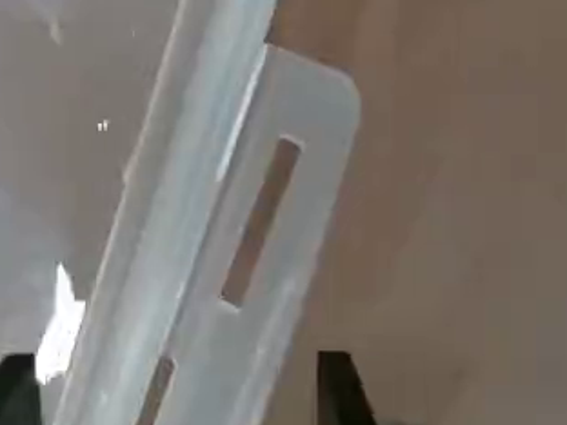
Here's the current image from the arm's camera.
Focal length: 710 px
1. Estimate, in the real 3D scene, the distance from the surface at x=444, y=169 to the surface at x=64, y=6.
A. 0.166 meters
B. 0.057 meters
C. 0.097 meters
A
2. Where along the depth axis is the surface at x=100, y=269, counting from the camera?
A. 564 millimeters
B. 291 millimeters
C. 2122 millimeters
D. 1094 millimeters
B
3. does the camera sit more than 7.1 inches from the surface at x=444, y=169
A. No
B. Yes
B
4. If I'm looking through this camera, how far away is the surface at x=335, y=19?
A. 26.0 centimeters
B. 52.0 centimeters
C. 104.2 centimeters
A
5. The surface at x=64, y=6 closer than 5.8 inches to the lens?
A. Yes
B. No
B
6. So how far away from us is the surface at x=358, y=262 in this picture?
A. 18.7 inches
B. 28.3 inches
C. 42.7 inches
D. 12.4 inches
D
